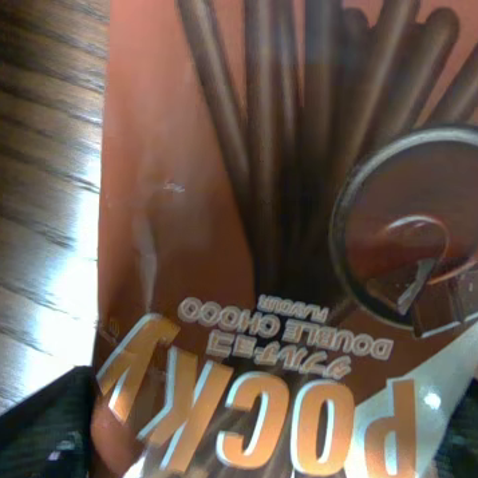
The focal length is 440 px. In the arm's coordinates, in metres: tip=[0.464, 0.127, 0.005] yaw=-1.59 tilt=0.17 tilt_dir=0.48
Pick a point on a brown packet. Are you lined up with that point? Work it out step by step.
Brown packet: at (344, 151)
Spot straight below the gripper: (254, 398)
Gap right in the picture ≈ 0.015 m
Gap up in the picture ≈ 0.053 m
Picture right, in the arm's axes = (cos(yaw), sin(yaw)) = (cos(-1.59), sin(-1.59)) = (-0.019, -1.000)
Picture up, in the arm's axes = (-sin(yaw), cos(yaw)) = (1.000, -0.019)
Move = gap right · picture right + gap up · picture up = 0.015 · (-0.019, -1.000) + 0.053 · (1.000, -0.019) = (0.053, -0.016) m
Goal = tip + move = (0.464, 0.127) + (0.053, -0.016) = (0.517, 0.111) m
Length of the move = √(0.053² + (-0.016)²) = 0.055 m
Lined up (within 0.02 m)? 0.055 ≥ 0.02, so no
